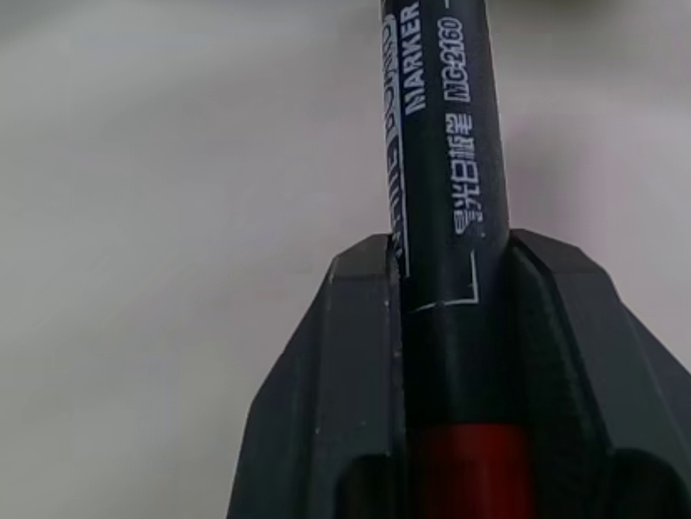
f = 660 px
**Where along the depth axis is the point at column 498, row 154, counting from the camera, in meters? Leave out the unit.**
0.094

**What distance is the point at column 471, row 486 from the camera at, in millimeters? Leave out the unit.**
72

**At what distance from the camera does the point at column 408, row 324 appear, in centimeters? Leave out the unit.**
8.2

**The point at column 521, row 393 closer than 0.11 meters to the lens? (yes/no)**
yes

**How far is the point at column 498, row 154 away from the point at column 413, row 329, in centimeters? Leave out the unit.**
3.0

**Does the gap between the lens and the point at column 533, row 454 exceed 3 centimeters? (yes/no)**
yes

